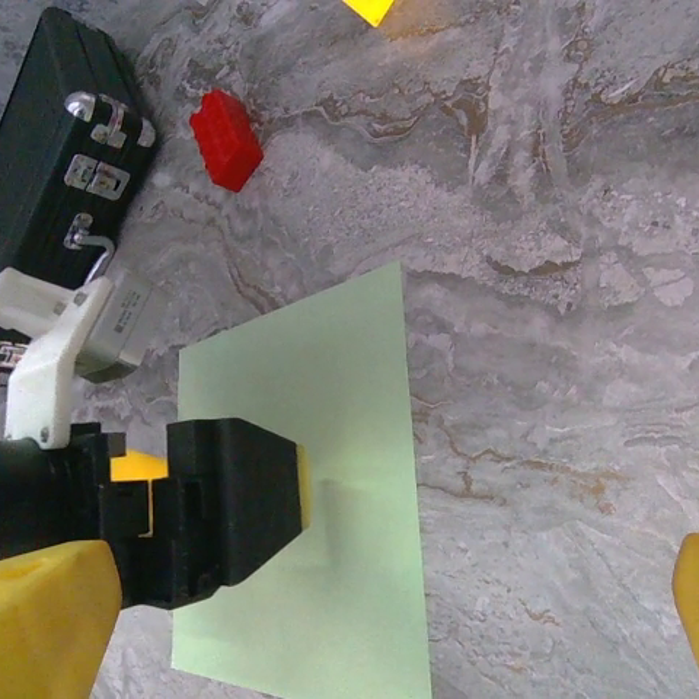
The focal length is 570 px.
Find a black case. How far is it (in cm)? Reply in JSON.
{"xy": [73, 149], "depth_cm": 41.6}
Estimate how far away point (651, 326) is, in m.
0.185
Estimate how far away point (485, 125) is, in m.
0.242
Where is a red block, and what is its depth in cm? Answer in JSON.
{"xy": [229, 144], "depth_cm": 34.5}
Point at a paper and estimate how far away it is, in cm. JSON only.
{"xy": [328, 622], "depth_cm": 26.0}
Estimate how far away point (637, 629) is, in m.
0.174
